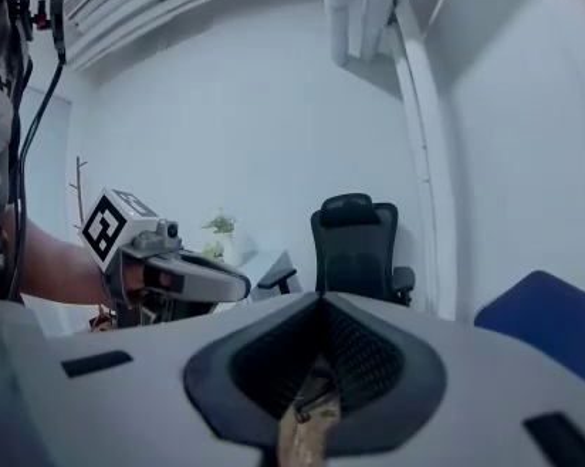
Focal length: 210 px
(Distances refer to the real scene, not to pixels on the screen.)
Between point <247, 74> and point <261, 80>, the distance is 0.4 feet.
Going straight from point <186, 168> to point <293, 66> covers 3.7 feet.
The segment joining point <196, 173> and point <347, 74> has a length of 4.4 feet.
